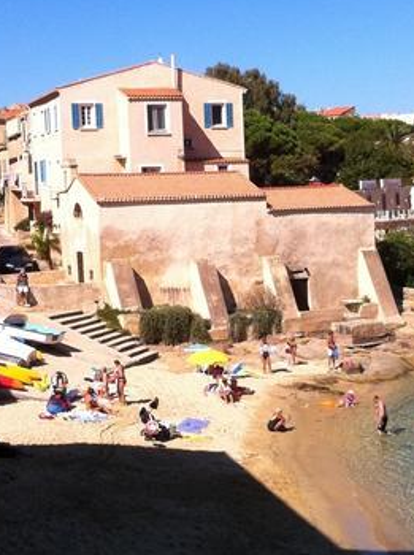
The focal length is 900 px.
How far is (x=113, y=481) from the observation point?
19.8 metres

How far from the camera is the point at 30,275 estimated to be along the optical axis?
1474 inches

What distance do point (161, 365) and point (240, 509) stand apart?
1234 centimetres

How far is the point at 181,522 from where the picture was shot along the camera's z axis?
17.7 meters

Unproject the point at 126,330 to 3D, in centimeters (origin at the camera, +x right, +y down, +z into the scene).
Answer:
(-293, 191, 3280)

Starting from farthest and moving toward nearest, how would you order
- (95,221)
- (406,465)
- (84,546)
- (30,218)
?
(30,218)
(95,221)
(406,465)
(84,546)

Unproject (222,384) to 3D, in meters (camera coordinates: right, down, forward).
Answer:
(0.50, 3.31, 28.03)

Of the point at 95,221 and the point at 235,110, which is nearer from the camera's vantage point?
the point at 95,221

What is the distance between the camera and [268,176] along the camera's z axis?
61.5 metres

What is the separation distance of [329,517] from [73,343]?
13669mm

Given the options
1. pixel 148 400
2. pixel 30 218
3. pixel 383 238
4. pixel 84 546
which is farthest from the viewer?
pixel 30 218

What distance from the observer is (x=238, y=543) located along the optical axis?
1692 cm

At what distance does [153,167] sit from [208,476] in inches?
949

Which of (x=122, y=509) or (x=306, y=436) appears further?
(x=306, y=436)

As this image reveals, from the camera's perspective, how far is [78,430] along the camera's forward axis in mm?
23310

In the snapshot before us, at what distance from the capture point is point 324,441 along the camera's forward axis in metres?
24.3

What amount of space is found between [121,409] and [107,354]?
4.82m

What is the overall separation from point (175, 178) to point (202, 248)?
127 inches

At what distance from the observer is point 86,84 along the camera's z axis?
4256 centimetres

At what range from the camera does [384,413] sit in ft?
83.0

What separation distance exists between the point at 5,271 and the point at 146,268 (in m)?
6.64

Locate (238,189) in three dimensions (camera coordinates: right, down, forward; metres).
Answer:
(1.31, -3.63, 36.74)

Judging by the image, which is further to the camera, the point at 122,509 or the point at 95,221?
the point at 95,221
